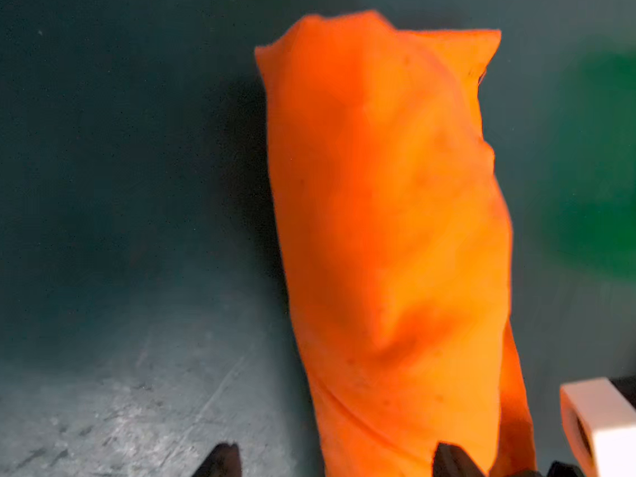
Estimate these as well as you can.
Euclidean distance the surface at (x=584, y=333) to the surface at (x=226, y=57) ... 33.0 cm
the surface at (x=32, y=386) depth value ... 12.8 cm
the surface at (x=584, y=333) z-depth ... 29.9 cm
the surface at (x=199, y=41) depth ... 14.7 cm
closer to camera (the surface at (x=469, y=273) vs the surface at (x=171, y=236)) ... the surface at (x=469, y=273)
